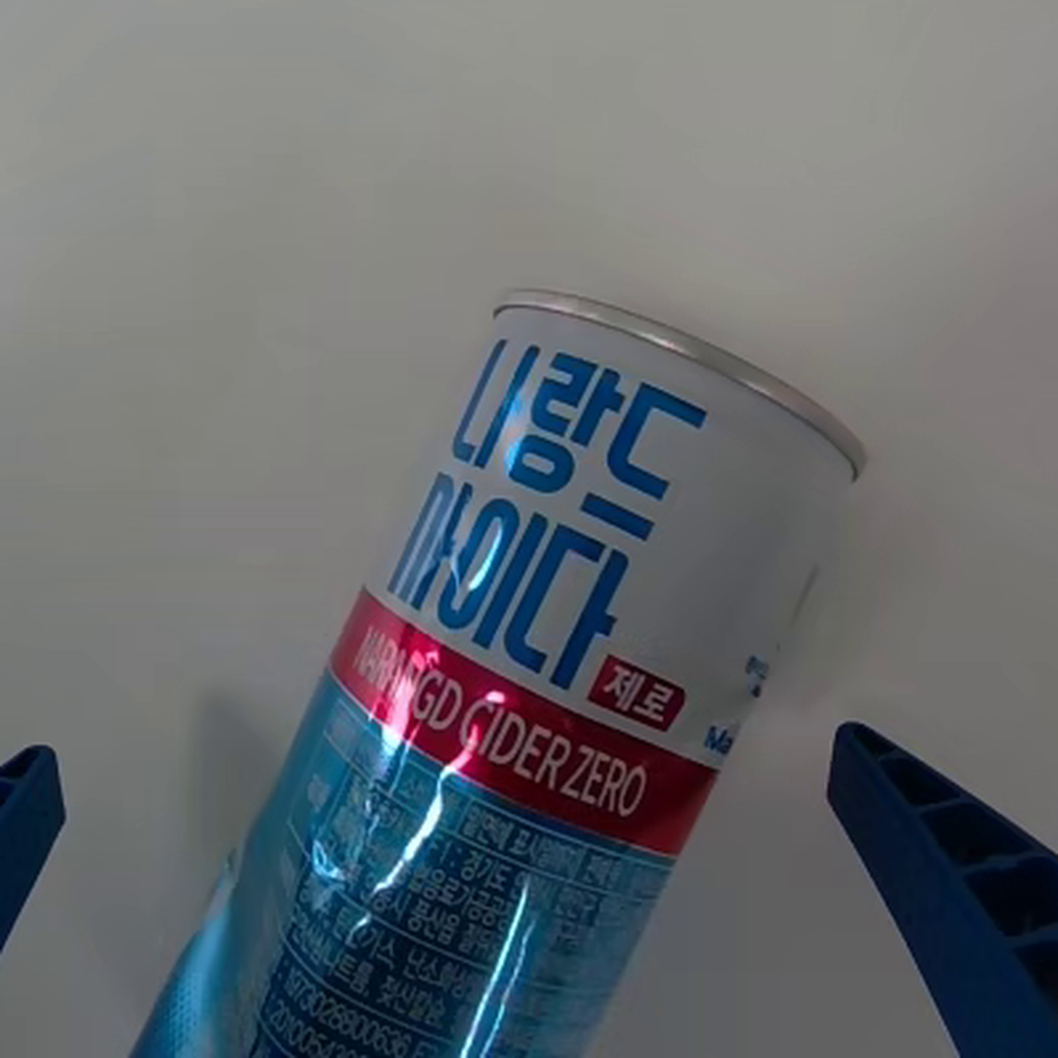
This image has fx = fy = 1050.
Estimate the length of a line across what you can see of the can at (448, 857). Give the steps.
Physical size ~ 4.5 cm
Opposite edges: (278, 772), (632, 948)
Size in pixels = sqrt((632 - 278)**2 + (948 - 772)**2) = 395 px
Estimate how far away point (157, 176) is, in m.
0.19
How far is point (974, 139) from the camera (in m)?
0.16
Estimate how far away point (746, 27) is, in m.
0.17
